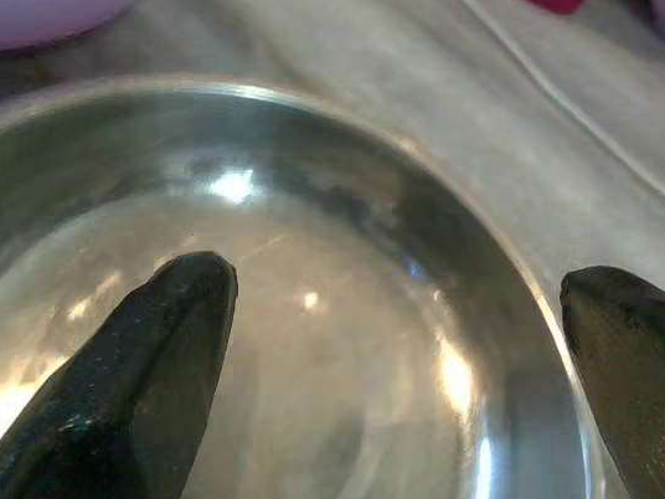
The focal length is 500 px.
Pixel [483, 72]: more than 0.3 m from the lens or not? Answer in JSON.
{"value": false}
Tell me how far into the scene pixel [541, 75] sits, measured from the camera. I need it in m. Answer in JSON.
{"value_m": 0.264}
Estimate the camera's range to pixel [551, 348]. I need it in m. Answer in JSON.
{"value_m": 0.130}
